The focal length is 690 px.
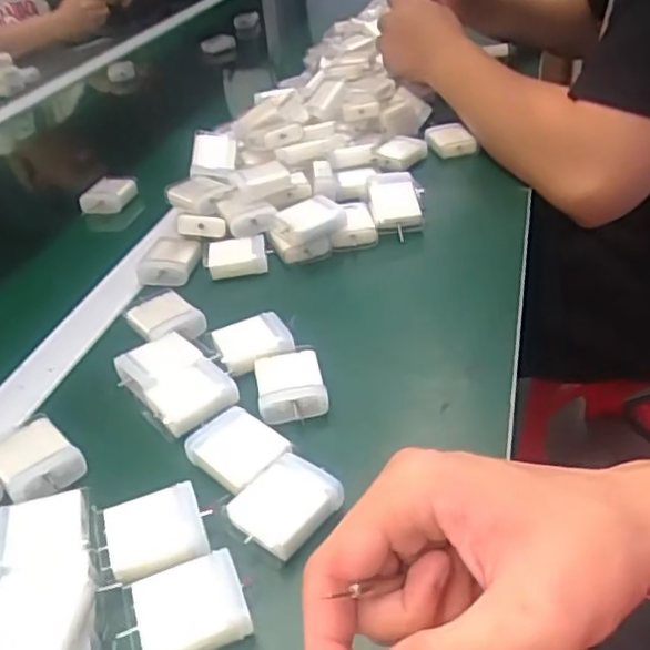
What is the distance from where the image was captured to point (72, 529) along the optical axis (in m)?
0.352

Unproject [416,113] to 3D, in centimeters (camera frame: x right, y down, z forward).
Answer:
(10.6, -24.4, 79.9)

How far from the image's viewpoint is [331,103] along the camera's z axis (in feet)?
2.427

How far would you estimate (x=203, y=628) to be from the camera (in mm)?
298

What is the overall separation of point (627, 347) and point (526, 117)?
13.31 inches

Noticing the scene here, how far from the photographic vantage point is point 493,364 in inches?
18.28

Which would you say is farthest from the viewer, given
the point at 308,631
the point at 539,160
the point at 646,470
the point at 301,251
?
the point at 539,160

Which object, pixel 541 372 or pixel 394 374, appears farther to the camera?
pixel 541 372

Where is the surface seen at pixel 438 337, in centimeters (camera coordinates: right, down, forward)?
(8.1, 0.9, 49.2)

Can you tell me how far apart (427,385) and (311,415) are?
0.258ft

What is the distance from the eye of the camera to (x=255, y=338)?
0.470m

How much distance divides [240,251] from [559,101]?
319mm

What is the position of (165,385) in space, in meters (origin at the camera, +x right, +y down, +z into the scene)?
(-0.100, 0.038, 0.436)

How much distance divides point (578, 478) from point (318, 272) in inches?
13.70

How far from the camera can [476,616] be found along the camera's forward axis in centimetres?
20.8

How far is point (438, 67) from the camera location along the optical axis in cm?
76.0

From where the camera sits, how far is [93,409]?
1.432 ft

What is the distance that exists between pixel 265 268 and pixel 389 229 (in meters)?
0.113

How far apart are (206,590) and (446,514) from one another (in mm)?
138

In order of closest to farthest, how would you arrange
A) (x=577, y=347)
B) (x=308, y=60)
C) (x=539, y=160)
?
(x=539, y=160) → (x=577, y=347) → (x=308, y=60)

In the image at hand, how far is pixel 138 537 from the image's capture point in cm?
34.3

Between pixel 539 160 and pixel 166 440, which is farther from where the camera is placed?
pixel 539 160

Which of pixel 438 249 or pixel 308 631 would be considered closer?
pixel 308 631
